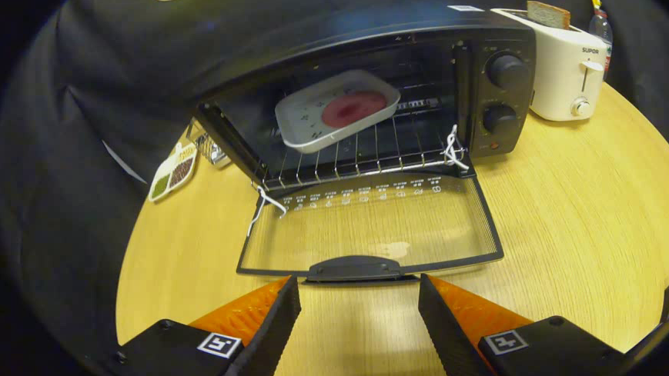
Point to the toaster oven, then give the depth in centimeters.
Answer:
[471, 51], 14.6 centimeters

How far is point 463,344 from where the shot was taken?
6.5 centimetres

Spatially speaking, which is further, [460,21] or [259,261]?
[259,261]

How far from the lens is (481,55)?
0.146m

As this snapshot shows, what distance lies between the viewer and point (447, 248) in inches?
8.47

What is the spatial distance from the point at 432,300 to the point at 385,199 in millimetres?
174

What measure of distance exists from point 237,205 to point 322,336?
243 mm

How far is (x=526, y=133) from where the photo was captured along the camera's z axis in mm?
280

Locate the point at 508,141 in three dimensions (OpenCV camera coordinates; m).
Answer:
(0.193, -0.060, 0.223)

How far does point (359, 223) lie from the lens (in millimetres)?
268

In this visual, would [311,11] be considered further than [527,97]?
Yes

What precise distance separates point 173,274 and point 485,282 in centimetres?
41.2

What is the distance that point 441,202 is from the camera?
0.830 ft

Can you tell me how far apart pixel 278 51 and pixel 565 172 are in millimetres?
370

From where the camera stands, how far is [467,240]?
0.702 feet

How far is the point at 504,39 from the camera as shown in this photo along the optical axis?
12.6 cm

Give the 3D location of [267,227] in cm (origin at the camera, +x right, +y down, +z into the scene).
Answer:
(-8.5, 5.8, 30.1)

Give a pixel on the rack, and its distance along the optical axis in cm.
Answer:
(364, 156), 27.9 cm

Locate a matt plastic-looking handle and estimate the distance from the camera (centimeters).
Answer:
(354, 269), 21.0 centimeters

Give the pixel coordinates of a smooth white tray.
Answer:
(309, 118)
